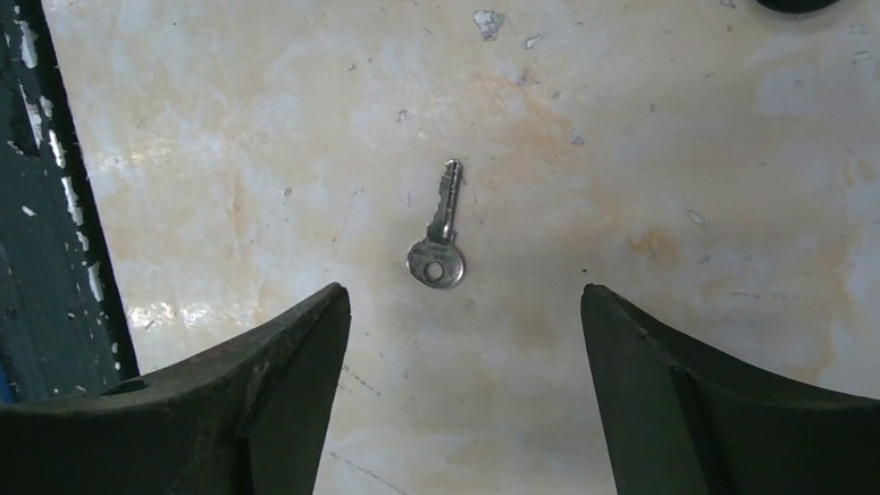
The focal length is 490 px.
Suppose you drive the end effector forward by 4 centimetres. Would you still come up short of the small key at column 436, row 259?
No
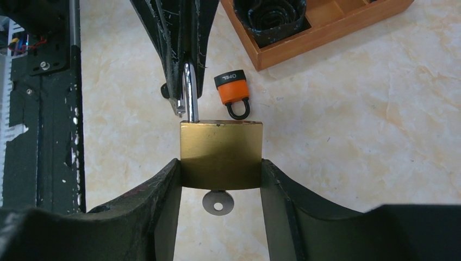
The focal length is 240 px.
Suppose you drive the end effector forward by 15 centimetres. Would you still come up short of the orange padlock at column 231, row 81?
Yes
